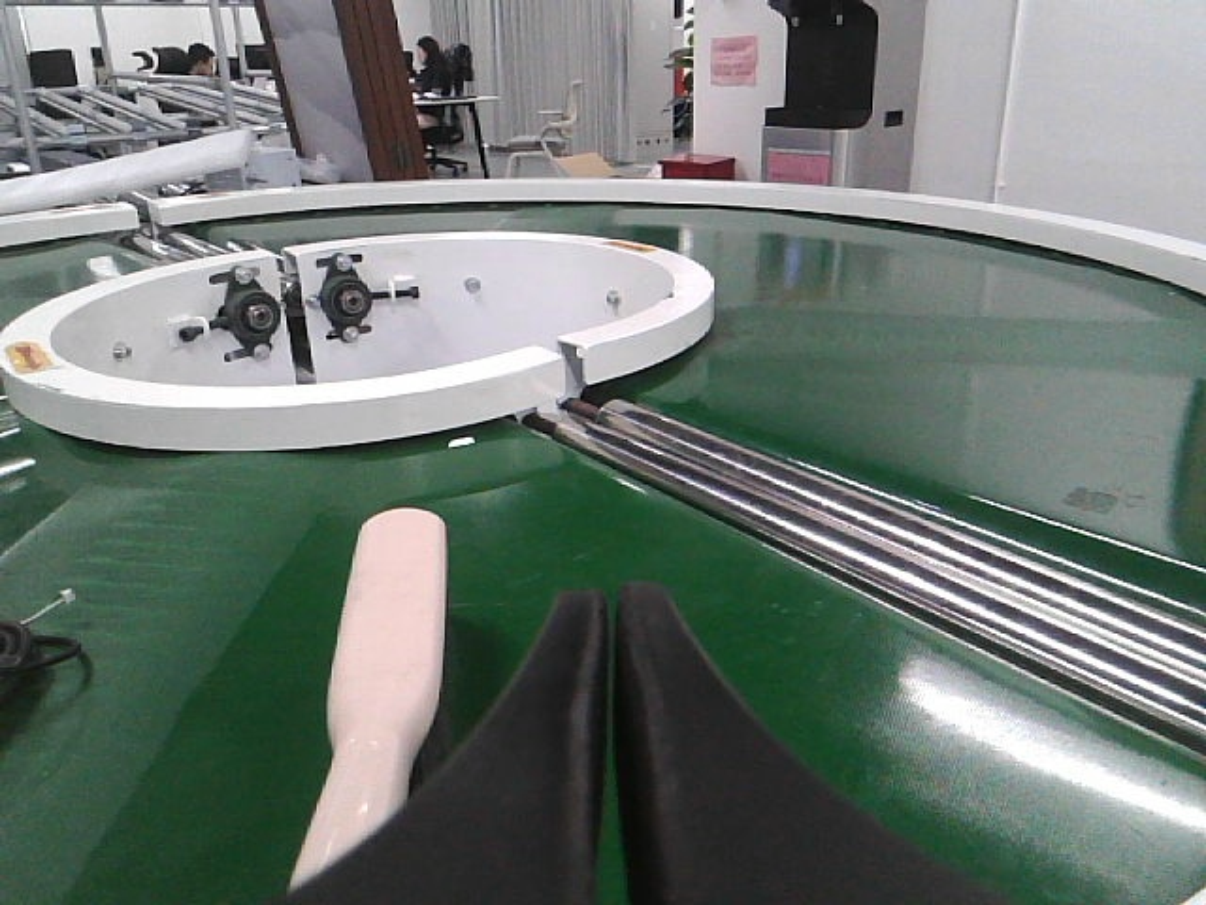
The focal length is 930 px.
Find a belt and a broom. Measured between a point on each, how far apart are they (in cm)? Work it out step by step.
Belt: at (850, 434), depth ≈ 64.6 cm
Broom: at (387, 660), depth ≈ 31.5 cm
Offset across the image ≈ 25.4 cm
Depth offset = 64.6 - 31.5 = 33.1 cm
Total distance = √(offset across the image² + depth offset²) = √(25.4² + 33.1²) = 41.7 cm
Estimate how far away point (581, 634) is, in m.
0.102
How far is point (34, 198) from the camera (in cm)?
177.4
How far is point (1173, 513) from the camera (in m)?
0.524
